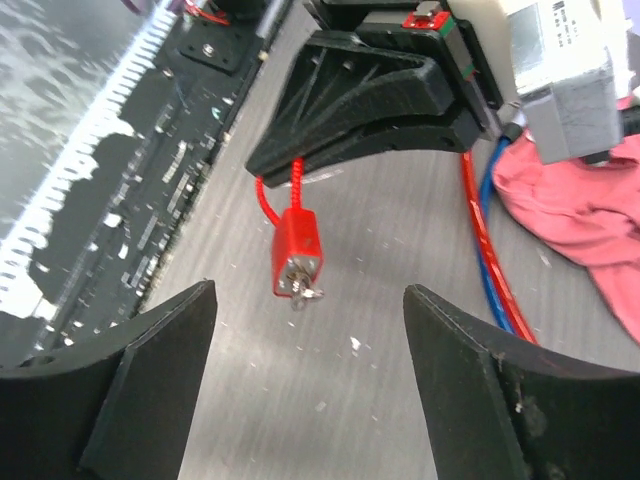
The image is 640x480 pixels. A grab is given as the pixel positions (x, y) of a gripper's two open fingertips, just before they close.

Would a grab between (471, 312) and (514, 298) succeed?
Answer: No

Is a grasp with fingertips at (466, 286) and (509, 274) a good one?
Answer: Yes

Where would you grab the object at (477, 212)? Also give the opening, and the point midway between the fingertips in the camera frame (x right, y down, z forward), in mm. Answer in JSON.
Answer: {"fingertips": [[462, 259], [494, 235]], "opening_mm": 51, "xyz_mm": [176, 3, 421]}

